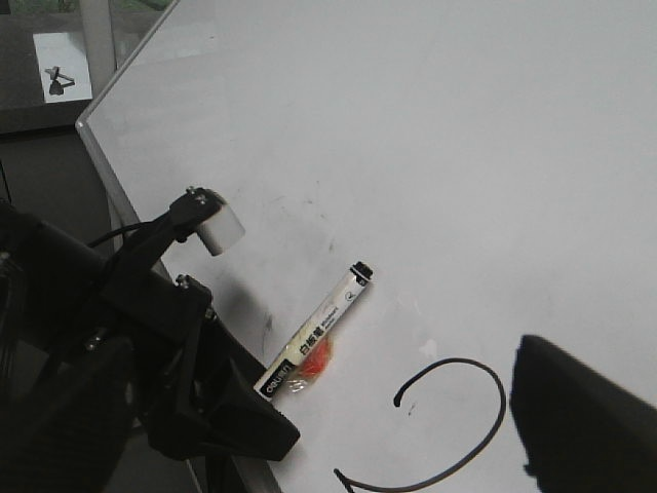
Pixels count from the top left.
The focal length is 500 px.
the surface at (462, 96) camera depth (cm):
36.4
closer: the surface at (622, 430) or the surface at (397, 224):
surface at (622, 430)
camera-to-surface at (45, 84) distance (cm):
84.2
the surface at (447, 206) depth value (cm):
33.3
the surface at (346, 274) camera depth (cm):
34.2
camera depth of the surface at (583, 232) (cm):
27.6
real distance the surface at (622, 430) to the surface at (447, 206) (cm):
26.2
3D dist the surface at (397, 224) to the surface at (462, 96) (cm):
10.6
